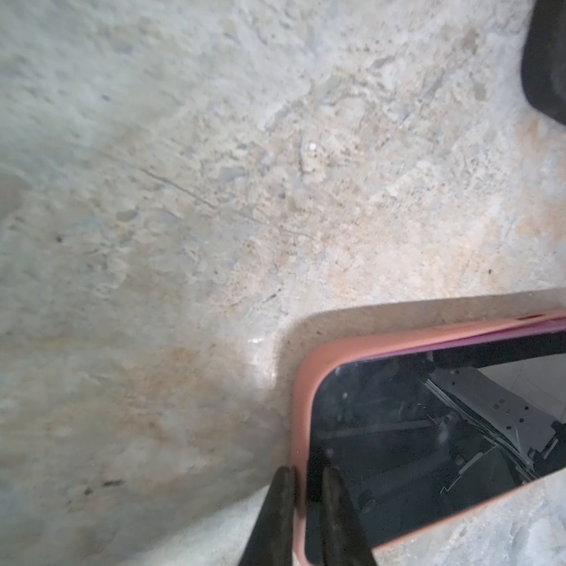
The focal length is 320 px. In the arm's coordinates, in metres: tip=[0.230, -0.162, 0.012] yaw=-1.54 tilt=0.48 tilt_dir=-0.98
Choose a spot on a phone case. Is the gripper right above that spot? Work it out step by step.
Phone case: pixel (302, 392)
Spot straight below the gripper: (296, 485)
Offset right in the image ≈ 0.002 m
Offset up in the image ≈ 0.027 m
Image right, in the arm's axes = (cos(yaw), sin(yaw)) = (cos(-1.54), sin(-1.54)) = (0.031, -1.000)
Image up, in the arm's axes = (-sin(yaw), cos(yaw)) = (1.000, 0.031)
Move = offset right × image right + offset up × image up = 0.002 × (0.031, -1.000) + 0.027 × (1.000, 0.031) = (0.027, -0.001) m
New position = tip + move = (0.230, -0.162) + (0.027, -0.001) = (0.257, -0.163) m
Distance to move = √(0.027² + (-0.001)²) = 0.027 m
Lined up (within 0.02 m)? 0.027 ≥ 0.02, so no
